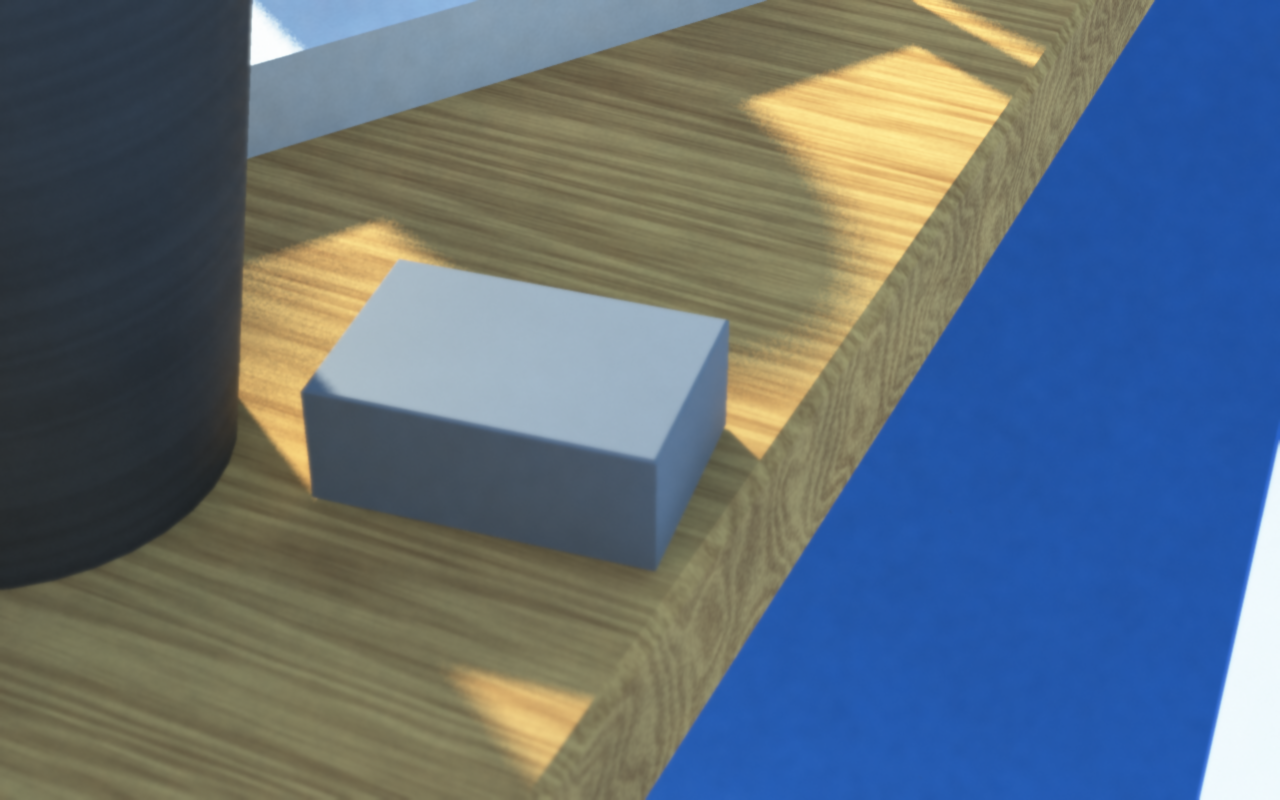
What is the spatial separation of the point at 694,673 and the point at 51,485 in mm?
90

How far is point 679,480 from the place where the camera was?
30.1 cm

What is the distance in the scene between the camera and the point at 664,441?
0.29 m

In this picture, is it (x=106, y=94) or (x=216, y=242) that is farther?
(x=216, y=242)

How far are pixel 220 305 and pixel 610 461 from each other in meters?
0.06

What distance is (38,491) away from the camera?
0.28 m

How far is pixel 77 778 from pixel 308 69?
0.497 feet

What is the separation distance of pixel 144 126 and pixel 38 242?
0.02m

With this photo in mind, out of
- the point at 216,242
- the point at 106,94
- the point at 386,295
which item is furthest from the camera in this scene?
the point at 386,295

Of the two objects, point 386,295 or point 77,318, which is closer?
point 77,318

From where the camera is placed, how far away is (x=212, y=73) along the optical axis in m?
0.27

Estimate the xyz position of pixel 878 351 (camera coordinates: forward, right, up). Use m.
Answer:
(0.353, 0.038, 0.008)

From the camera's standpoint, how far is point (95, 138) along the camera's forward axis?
10.01 inches

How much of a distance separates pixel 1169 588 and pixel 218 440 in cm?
79.9

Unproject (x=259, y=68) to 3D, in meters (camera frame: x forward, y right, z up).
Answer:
(0.374, -0.064, 0.056)

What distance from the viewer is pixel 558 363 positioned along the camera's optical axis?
0.30 m

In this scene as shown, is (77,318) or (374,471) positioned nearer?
(77,318)

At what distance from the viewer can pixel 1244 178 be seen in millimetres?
908

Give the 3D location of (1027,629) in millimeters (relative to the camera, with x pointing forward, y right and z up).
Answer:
(1095, 190, -112)

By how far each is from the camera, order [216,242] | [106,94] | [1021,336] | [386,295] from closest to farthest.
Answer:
1. [106,94]
2. [216,242]
3. [386,295]
4. [1021,336]

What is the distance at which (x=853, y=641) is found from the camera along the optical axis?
1.15 m

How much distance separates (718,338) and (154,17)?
0.306 feet

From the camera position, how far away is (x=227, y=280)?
294 mm
